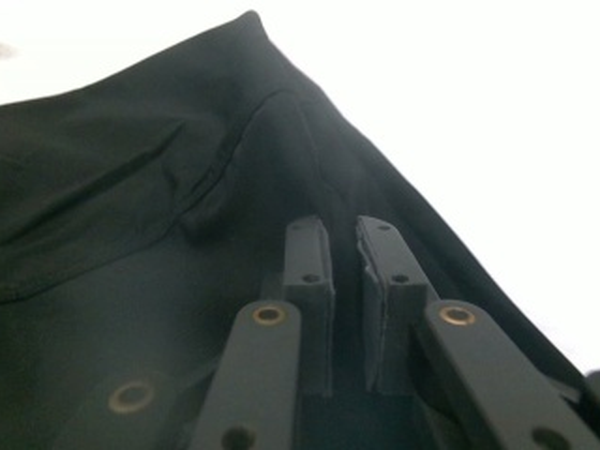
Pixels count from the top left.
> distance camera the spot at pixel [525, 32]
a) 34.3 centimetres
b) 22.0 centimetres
b
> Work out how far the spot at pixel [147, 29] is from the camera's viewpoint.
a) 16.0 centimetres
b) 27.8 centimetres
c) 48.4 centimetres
b
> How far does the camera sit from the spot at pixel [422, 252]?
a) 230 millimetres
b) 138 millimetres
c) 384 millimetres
b
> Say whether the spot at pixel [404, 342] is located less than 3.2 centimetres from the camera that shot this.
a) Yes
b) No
b
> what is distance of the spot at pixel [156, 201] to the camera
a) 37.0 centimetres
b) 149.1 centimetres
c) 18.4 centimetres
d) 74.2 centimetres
c
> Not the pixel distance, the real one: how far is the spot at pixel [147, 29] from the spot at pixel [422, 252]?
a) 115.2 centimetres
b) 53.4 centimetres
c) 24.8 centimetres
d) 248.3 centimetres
c
